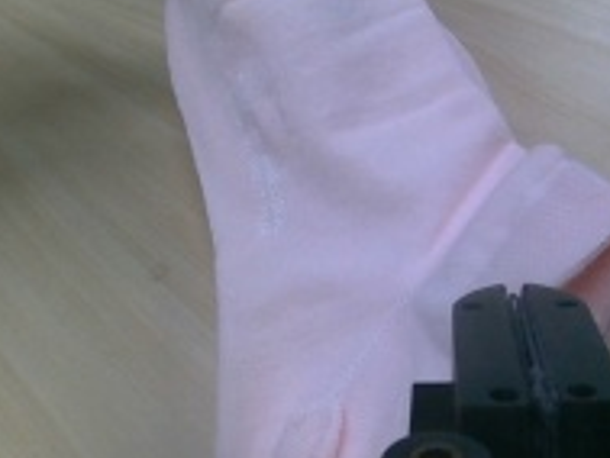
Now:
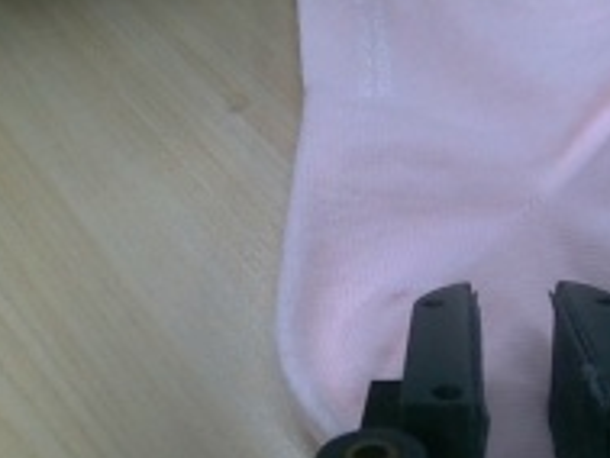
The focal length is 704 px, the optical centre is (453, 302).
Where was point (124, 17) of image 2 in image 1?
[65, 205]
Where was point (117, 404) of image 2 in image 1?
out of view
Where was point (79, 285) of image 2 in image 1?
[33, 451]
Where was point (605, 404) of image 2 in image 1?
on the gripper
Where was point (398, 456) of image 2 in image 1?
on the gripper
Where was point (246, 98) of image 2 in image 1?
[166, 266]
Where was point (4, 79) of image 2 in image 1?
out of view
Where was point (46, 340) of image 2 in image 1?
out of view
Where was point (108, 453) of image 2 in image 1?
out of view
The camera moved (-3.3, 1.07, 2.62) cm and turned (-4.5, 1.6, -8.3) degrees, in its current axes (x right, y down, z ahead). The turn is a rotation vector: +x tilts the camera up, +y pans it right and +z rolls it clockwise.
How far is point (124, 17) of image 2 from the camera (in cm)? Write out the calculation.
Same point in image 1: (65, 205)
Lens distortion: small
With the camera's turn undone = (65, 205) rotated by (4.5, -1.6, 8.3) degrees = (55, 87)
Parallax in y = 87 - 17 = 70 px
Pixels from centre = 87 - 302 = -215 px
Depth = (focal length * move down - pixels from centre * move ahead) / parallax = (704 * 1.07 - (-215) * 2.62) / 70 = (753.28 - (-563.3)) / 70 = 1316.58 / 70 = 18.8 cm
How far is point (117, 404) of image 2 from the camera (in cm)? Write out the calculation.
Same point in image 1: out of view, so can't triangulate
Estimated depth: about 12.1 cm
